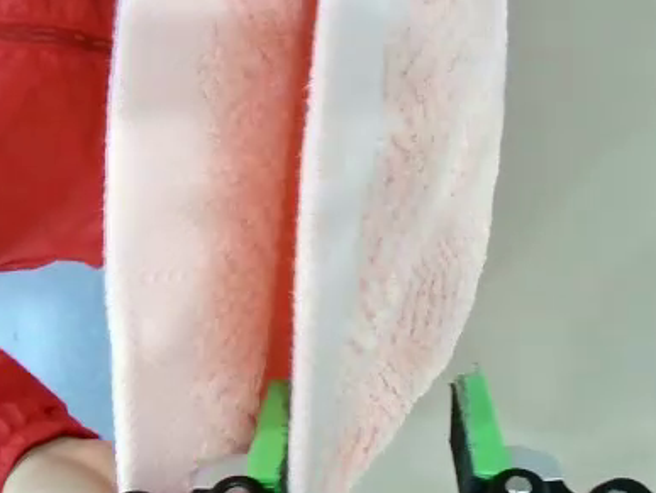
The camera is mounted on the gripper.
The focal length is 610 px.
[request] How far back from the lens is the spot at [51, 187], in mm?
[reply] approximately 465 millimeters
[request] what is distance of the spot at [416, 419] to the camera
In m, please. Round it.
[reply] approximately 0.49 meters
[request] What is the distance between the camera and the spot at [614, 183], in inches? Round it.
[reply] approximately 16 inches
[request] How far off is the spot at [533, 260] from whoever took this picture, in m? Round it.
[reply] approximately 0.45 meters
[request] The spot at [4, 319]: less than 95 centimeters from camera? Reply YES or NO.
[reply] NO
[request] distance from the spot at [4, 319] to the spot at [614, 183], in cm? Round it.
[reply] approximately 208 centimeters
